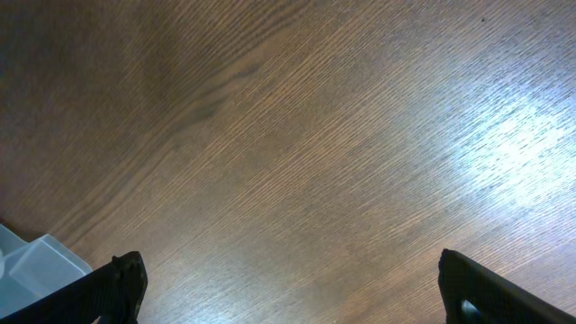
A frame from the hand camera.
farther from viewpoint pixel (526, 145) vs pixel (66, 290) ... Pixel (526, 145).
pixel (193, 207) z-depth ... 272 millimeters.
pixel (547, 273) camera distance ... 258 millimeters.
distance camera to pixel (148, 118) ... 248 millimeters.
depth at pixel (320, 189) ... 253 millimeters.
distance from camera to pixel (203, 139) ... 249 millimeters.
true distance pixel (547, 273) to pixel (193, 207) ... 324 millimeters.
